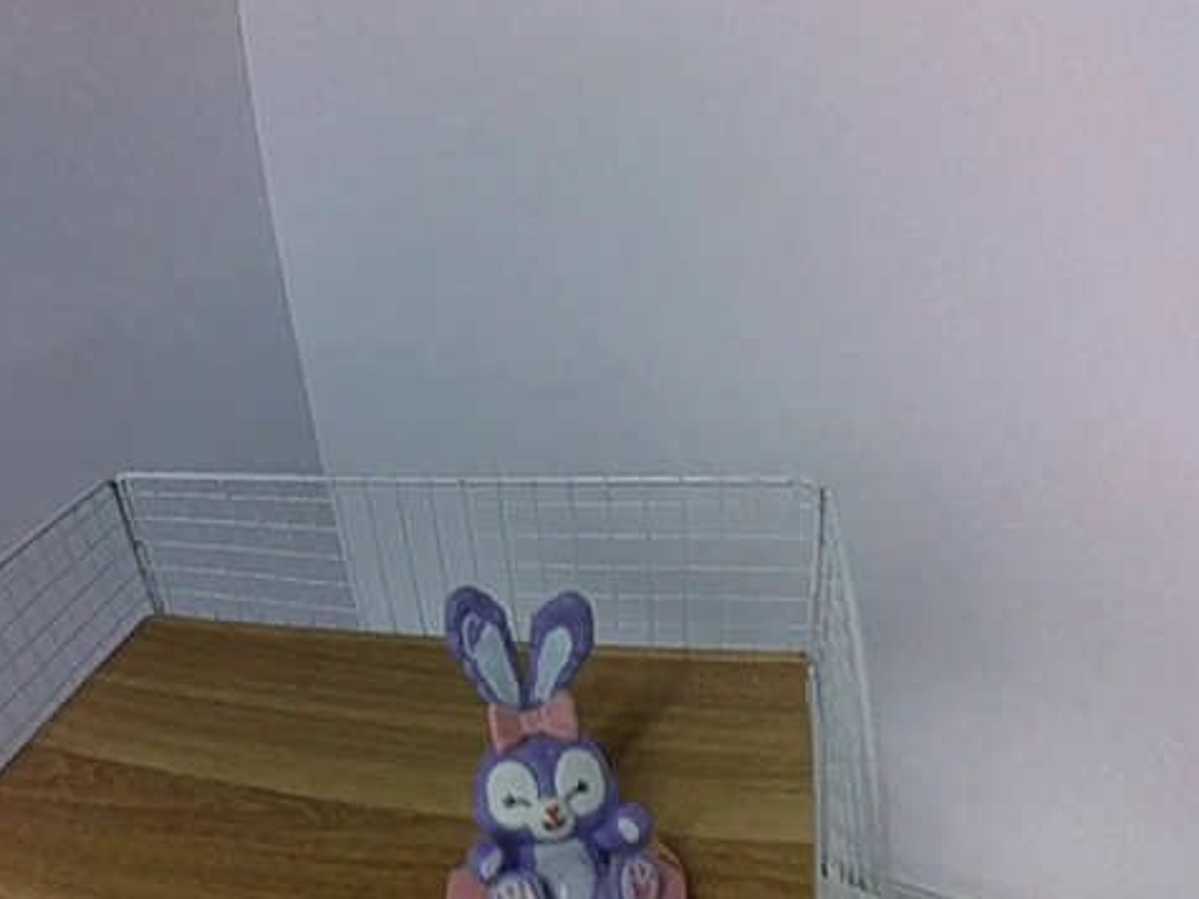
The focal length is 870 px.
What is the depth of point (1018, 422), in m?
0.470
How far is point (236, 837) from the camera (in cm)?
25.5
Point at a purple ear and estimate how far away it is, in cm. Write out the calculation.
Position in the image: (564, 627)
Edge pixels: (561, 594), (561, 690)
Size in the image = 690 - 594 = 96 px
Physical size ≈ 2.5 cm
Depth = focal length · physical size / size in the image = 870 · 2.5 / 96 = 22.7 cm
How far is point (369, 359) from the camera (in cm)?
80.6
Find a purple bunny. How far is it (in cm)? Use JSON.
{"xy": [564, 857], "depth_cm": 20.4}
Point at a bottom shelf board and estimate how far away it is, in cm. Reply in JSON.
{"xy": [248, 791], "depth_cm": 27.4}
